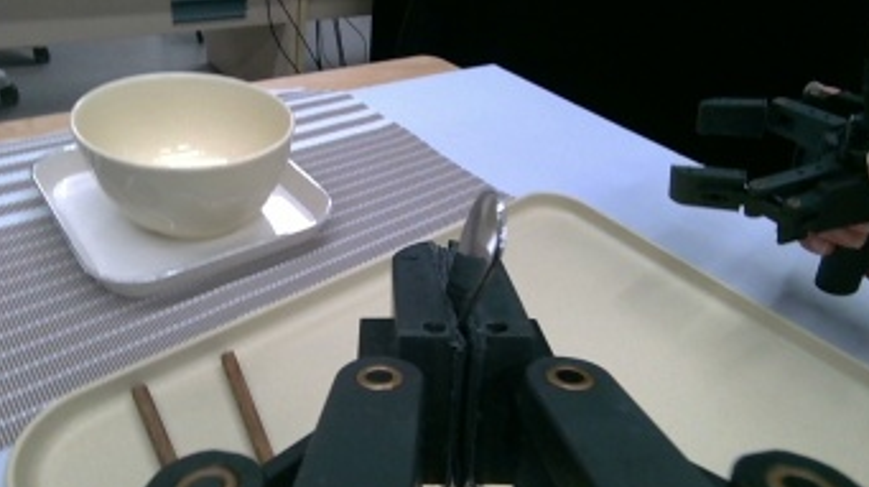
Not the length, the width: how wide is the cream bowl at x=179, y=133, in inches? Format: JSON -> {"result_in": 4.1}
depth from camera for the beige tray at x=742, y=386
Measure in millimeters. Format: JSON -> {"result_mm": 301}
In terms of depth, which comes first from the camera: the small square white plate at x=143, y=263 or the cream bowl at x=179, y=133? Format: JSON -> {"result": "small square white plate"}
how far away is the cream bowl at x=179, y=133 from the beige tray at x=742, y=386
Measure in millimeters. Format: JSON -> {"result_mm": 370}
